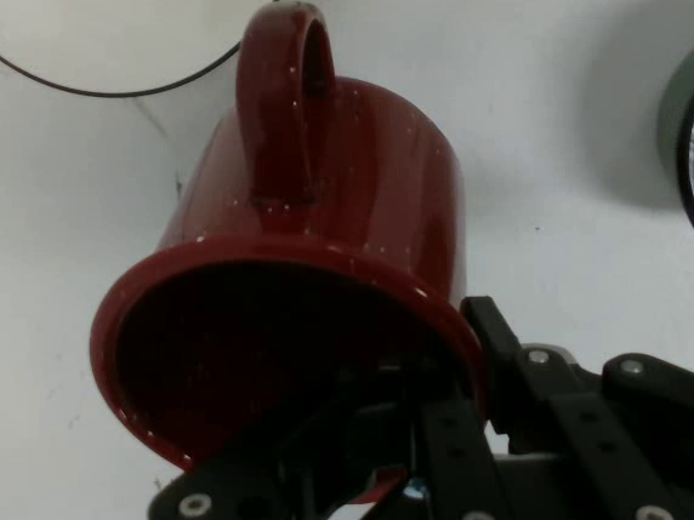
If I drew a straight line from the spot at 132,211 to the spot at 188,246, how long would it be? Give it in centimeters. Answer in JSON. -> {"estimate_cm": 22.0}
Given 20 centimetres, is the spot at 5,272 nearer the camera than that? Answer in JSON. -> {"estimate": false}
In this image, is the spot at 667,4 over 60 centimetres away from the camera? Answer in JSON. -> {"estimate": false}
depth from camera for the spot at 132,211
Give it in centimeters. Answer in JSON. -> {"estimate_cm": 35.1}
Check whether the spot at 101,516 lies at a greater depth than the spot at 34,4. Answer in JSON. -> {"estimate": true}
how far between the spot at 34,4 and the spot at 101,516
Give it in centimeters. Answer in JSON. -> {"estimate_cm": 27.1}
